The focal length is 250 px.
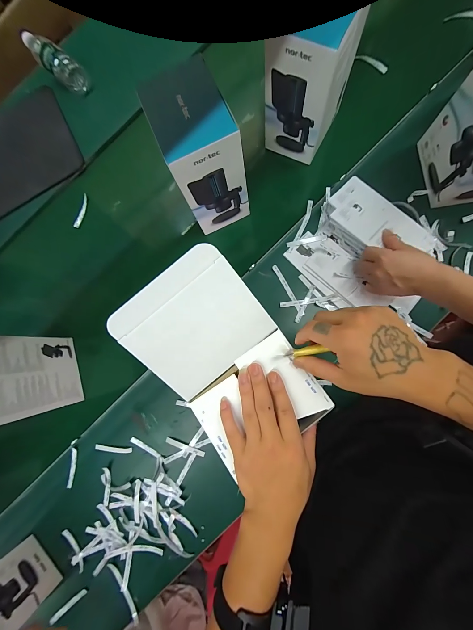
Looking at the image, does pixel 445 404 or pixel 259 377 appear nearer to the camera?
pixel 445 404

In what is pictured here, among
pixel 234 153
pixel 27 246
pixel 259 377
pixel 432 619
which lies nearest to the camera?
pixel 432 619

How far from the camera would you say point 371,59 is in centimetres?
56.3

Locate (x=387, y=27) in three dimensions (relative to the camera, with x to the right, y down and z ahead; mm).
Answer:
(323, -617, 543)

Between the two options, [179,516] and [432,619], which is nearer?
[432,619]

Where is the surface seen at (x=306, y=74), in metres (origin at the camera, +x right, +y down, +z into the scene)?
(0.109, -0.378, 0.399)

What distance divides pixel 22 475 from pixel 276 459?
0.77m

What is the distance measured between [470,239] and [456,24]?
1.634 ft

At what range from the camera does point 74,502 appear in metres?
0.55

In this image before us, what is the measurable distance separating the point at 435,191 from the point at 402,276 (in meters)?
0.23

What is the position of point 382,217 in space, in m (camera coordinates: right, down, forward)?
(0.280, -0.187, 0.486)

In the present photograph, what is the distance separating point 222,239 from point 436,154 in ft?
1.60

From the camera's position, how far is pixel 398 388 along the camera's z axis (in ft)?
0.74

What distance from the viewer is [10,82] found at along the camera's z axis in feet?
2.72

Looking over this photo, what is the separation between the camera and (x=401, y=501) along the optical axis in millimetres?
232

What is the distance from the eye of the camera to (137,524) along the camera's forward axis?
0.52m

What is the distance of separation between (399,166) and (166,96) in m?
0.48

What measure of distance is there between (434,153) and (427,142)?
3.5cm

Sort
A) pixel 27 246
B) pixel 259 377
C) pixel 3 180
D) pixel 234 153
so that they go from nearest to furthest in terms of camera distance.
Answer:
pixel 259 377, pixel 234 153, pixel 27 246, pixel 3 180

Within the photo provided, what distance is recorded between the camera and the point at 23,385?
17.67 inches

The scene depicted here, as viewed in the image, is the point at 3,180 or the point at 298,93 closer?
the point at 298,93

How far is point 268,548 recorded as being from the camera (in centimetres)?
25.7

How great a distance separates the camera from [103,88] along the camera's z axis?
2.591 ft
